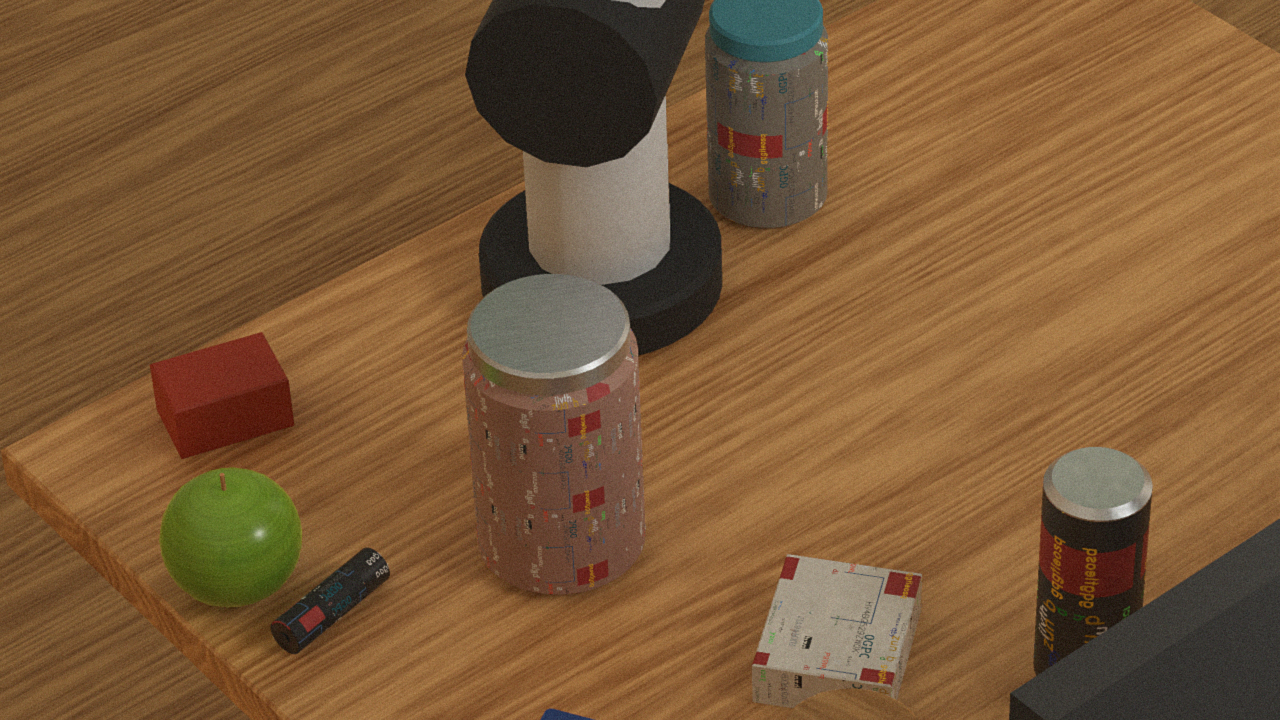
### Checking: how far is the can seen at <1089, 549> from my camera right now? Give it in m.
1.76 m.

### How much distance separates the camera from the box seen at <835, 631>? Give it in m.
1.84 m.

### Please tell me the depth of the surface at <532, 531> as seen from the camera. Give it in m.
1.87 m.

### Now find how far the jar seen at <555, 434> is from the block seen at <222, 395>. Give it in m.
0.24 m.

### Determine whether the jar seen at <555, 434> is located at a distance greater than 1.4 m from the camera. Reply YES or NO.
YES.

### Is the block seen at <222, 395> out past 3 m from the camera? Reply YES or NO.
NO.

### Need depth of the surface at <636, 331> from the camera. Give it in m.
2.03 m.

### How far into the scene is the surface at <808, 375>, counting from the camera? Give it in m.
2.03 m.

